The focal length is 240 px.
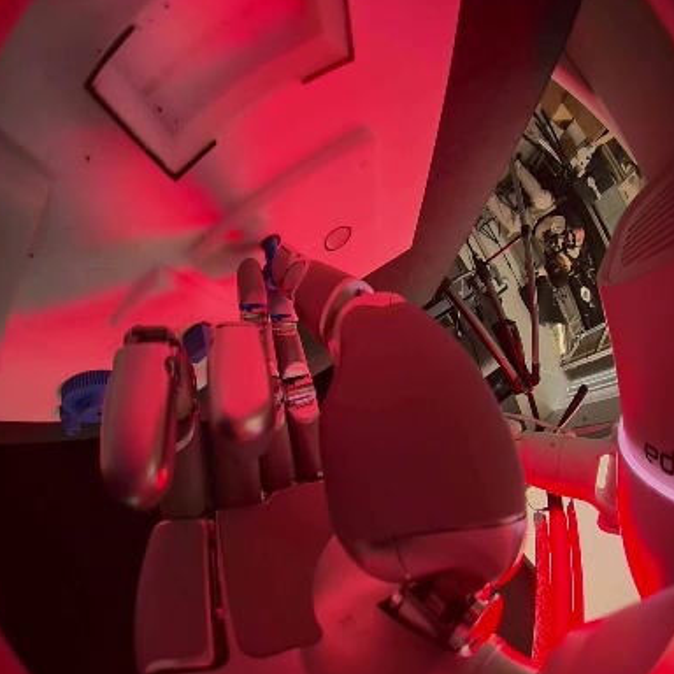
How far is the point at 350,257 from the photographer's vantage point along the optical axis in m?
0.202

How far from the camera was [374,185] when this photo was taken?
0.465 ft

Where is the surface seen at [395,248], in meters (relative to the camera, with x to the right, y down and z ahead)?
(0.063, -0.076, 0.242)

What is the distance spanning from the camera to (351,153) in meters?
0.110

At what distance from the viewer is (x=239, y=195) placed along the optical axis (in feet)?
0.334

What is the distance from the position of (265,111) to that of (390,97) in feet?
0.200

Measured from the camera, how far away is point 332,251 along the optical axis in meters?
0.179

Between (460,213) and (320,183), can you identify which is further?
(460,213)

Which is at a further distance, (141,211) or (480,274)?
(480,274)

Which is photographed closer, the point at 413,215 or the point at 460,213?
the point at 413,215

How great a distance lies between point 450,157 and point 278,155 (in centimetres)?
14.0

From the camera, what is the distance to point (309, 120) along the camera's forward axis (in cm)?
8.6

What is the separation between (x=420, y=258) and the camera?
0.315 meters

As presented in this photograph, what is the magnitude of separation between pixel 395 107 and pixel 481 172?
157 millimetres

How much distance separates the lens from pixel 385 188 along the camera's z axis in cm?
15.0

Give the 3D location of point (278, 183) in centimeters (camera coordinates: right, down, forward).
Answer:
(-2.9, -6.0, 10.6)

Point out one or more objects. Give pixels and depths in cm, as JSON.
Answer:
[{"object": "small blue peg", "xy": [271, 248], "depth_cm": 12.8}]

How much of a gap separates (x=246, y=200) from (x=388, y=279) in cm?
24.5
